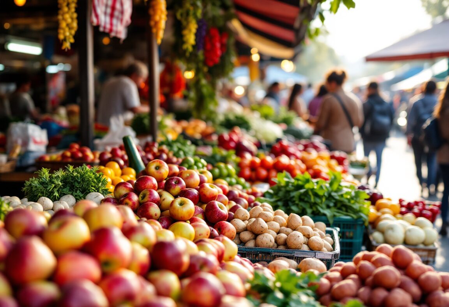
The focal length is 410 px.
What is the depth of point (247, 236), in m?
3.002
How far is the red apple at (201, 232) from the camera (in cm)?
250.8
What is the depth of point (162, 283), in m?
1.629
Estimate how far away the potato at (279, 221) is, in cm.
318.6
